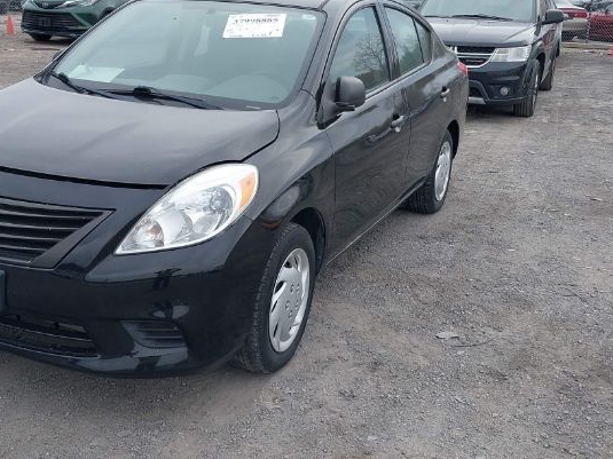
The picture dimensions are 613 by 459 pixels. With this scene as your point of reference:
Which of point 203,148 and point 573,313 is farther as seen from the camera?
point 573,313

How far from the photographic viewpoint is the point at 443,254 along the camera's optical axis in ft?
17.6

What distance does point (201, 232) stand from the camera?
10.1ft

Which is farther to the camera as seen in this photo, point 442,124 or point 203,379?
point 442,124

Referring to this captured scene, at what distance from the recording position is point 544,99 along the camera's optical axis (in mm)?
12324

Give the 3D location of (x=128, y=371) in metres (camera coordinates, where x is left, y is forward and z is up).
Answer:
(0.68, 3.04, -0.54)

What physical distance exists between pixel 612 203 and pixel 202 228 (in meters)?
4.74

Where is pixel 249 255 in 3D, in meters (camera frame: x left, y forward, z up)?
(0.23, 3.19, -0.10)

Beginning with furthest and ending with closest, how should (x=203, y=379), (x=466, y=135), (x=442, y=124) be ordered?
(x=466, y=135), (x=442, y=124), (x=203, y=379)

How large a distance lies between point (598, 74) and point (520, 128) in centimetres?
647

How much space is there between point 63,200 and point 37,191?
0.39 feet

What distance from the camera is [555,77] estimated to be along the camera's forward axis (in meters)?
15.0

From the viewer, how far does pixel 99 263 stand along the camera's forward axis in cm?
292

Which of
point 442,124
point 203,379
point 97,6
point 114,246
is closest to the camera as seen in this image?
point 114,246

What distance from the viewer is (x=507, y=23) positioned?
10466mm

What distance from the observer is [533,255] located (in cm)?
545

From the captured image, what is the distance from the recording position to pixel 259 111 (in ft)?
12.2

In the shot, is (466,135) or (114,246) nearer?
(114,246)

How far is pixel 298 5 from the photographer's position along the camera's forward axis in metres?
4.45

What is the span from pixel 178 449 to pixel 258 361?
54 centimetres

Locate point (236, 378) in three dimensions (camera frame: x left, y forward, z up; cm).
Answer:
(32, 365, -68)

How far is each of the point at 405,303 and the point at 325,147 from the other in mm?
1187

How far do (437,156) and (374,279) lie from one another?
1.40 m
